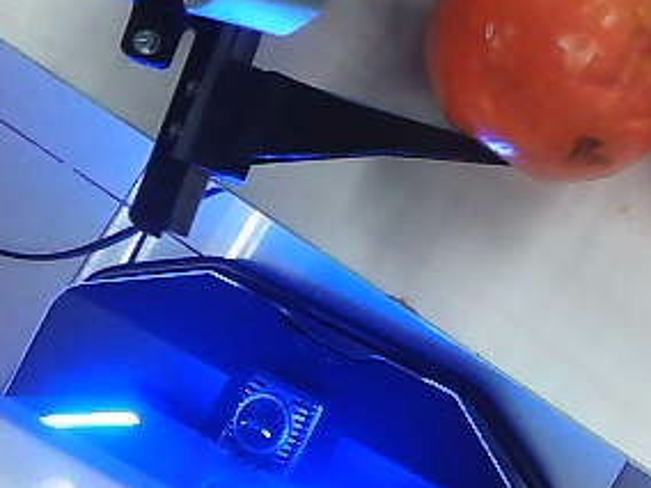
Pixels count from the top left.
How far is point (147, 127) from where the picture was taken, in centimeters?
Approx. 37.8 cm
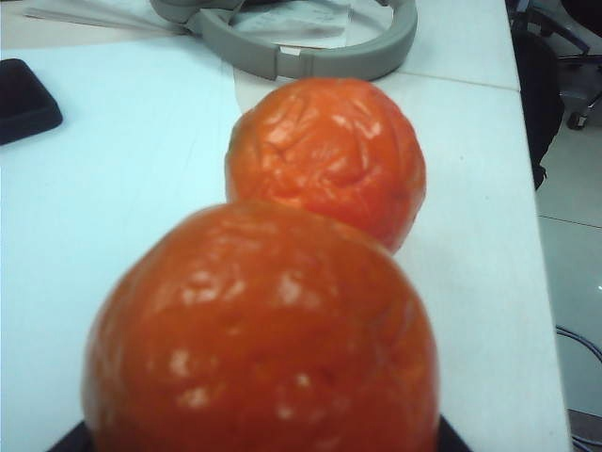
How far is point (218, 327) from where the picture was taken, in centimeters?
Approx. 6.2 cm
